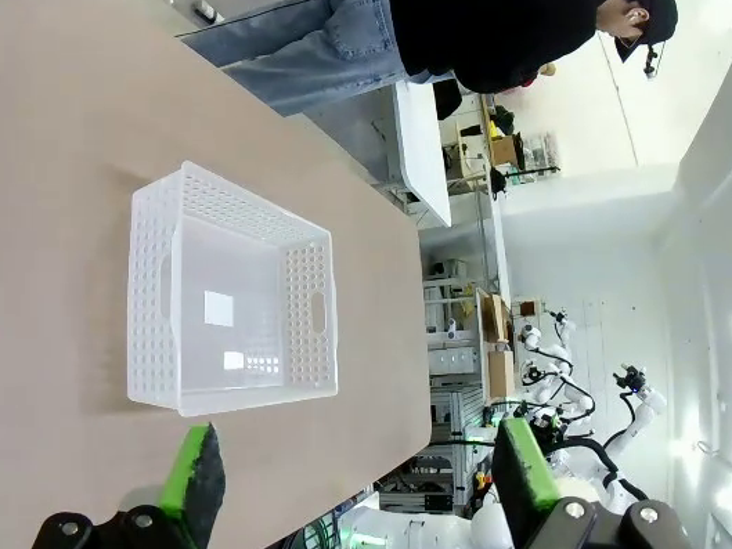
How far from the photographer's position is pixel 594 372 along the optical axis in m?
4.712

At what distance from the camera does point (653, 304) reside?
448.9cm

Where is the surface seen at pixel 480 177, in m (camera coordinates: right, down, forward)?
(0.934, -0.784, 3.945)

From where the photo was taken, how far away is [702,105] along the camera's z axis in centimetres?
350.0

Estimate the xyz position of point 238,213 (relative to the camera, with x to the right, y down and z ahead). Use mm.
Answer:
(-138, -66, 529)

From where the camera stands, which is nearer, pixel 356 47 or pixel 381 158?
pixel 356 47

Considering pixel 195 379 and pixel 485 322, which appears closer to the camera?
pixel 195 379

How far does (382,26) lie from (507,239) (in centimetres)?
401.6

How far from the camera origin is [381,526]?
3.485 feet

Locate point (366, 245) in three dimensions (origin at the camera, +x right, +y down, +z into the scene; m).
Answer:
(0.000, -0.057, 0.980)

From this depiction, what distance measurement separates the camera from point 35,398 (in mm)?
309

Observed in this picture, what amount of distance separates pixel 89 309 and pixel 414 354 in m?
0.909

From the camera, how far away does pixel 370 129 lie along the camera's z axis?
3496 mm

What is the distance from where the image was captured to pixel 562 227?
4621 millimetres

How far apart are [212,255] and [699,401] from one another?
15.760ft

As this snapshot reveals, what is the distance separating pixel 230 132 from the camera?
0.590m

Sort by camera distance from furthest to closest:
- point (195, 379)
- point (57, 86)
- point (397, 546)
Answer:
1. point (397, 546)
2. point (195, 379)
3. point (57, 86)

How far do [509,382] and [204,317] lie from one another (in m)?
2.294

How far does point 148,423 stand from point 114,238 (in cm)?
17.2

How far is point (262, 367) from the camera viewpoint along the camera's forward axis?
0.601 metres

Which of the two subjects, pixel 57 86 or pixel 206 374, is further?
pixel 206 374

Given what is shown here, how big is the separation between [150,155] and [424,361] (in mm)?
940

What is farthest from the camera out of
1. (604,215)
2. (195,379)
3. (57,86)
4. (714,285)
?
(604,215)
